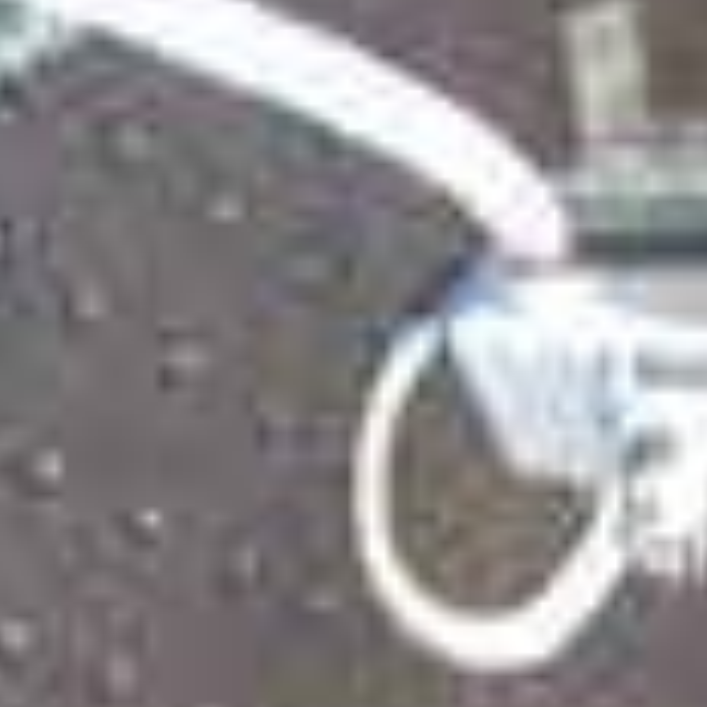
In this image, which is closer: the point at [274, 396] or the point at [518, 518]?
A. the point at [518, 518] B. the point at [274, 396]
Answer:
B
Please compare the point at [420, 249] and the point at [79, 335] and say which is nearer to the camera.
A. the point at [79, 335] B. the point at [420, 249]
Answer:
A
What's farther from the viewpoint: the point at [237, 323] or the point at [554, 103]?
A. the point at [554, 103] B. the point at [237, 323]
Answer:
A
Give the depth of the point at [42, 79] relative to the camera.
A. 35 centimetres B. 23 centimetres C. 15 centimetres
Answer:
B
